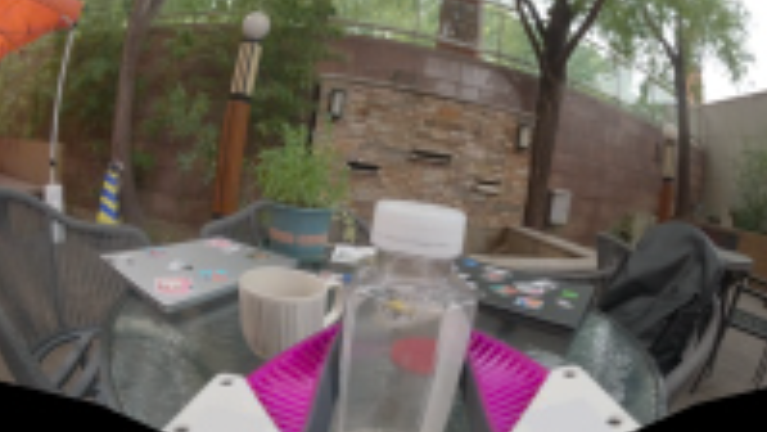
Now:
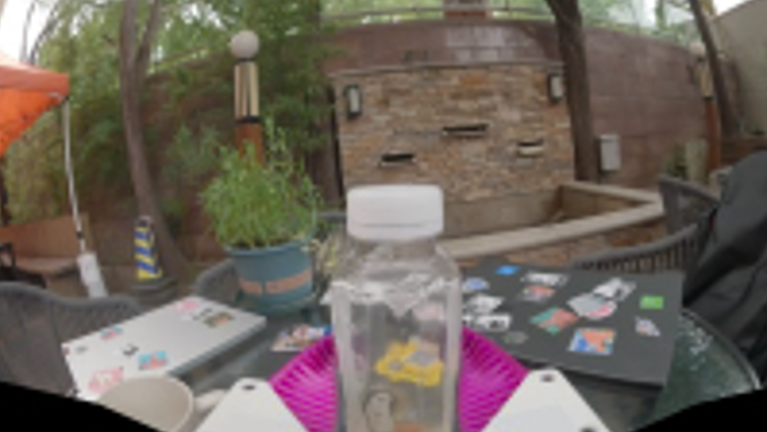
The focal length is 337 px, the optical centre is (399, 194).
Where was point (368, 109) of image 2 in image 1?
[347, 115]
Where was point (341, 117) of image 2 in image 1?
[320, 116]
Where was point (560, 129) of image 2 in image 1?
[518, 175]
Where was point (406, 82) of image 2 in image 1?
[388, 99]
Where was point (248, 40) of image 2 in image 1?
[261, 22]
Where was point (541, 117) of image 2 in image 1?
[503, 161]
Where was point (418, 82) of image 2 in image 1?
[399, 102]
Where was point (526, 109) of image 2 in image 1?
[491, 151]
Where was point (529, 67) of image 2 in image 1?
[504, 113]
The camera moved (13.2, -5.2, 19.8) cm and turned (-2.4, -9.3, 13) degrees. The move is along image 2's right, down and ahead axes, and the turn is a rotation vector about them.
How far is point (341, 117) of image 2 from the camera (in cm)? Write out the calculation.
Match in image 1: (320, 116)
Lens distortion: small
With the camera's turn undone = (320, 116) rotated by (2.4, 9.3, -13) degrees = (358, 117)
Disparity in x = 358 - 341 = 17 px
Pixels from centre = 358 - 399 = -41 px
Depth = (focal length * move right - pixels from centre * move ahead) / disparity = (337 * 13.2 - (-41) * 19.8) / 17 = (4448.4 - (-811.8)) / 17 = 5260.2 / 17 = 309.4 cm
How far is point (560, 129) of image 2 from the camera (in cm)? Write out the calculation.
Match in image 1: (518, 175)
Lens distortion: too large to triangulate
Depth by eye ~ 314.8 cm
